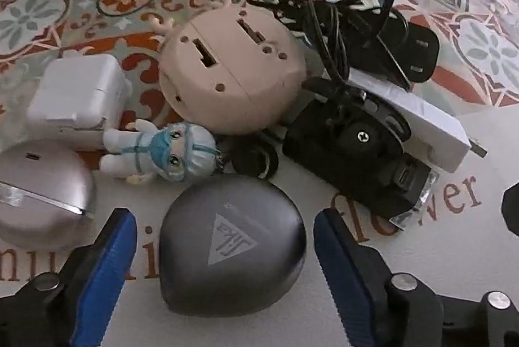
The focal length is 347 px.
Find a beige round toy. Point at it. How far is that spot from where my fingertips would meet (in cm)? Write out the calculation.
Where the fingertips would meet: pixel (223, 217), depth ≈ 13.1 cm
Beige round toy: pixel (231, 76), depth ≈ 15.1 cm
Ahead = object depth - fingertip depth = 15.1 - 13.1 = 2.0 cm
Right of the fingertips ≈ 0.4 cm
Down from the fingertips ≈ -5.7 cm
Total distance = sqrt(ahead^2 + right^2 + down^2) = sqrt(2.0^2 + 0.4^2 + (-5.7)^2) = 6.1 cm
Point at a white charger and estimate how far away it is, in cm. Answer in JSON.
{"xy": [76, 96], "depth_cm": 15.3}
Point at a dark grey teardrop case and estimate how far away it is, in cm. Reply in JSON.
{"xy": [231, 249], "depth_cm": 11.1}
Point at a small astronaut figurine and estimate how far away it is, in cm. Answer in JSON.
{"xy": [167, 152], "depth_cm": 14.0}
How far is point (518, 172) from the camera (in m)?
0.150
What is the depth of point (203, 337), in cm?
11.9
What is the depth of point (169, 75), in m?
0.157
